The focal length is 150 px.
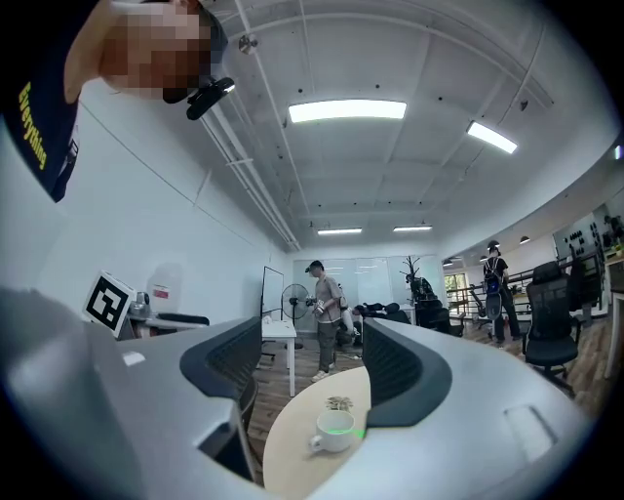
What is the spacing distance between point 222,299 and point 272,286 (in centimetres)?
127.7

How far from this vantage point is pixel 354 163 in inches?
111.95

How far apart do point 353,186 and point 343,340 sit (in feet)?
12.224

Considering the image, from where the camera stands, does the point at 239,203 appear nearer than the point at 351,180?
Yes

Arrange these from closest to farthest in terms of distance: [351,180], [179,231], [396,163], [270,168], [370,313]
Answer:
[179,231] → [370,313] → [270,168] → [396,163] → [351,180]

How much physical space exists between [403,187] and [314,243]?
3.360m

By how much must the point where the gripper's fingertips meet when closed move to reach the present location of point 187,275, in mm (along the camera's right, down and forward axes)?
(-1405, 271, 1269)

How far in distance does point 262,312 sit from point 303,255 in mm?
2897

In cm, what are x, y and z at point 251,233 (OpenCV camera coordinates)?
(-127.0, -28.6, 296.1)

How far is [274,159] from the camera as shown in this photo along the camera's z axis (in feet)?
8.988

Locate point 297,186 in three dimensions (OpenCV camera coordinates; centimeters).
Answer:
(-34.1, -153.6, 351.6)

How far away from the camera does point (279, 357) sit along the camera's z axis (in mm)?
2309

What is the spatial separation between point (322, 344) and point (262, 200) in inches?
98.36

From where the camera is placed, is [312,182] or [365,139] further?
[312,182]

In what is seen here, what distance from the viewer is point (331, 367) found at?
191.4cm

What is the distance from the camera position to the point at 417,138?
80.41 inches

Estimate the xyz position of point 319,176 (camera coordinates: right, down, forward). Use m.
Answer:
(0.177, -1.616, 3.151)

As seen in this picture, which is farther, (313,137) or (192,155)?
(313,137)

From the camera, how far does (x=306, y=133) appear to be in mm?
2208

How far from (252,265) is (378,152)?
11.340 feet

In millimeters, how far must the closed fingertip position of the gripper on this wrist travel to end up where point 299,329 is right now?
5045

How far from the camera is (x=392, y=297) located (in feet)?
14.300

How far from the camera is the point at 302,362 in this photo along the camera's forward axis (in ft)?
7.035

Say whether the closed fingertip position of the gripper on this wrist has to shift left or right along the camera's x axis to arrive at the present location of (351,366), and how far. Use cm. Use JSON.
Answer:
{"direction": "right", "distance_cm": 64.9}

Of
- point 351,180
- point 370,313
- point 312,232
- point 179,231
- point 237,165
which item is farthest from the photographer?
point 312,232

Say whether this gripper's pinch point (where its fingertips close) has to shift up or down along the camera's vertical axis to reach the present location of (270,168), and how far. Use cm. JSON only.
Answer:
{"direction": "up", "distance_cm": 144.3}

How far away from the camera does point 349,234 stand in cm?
521.4
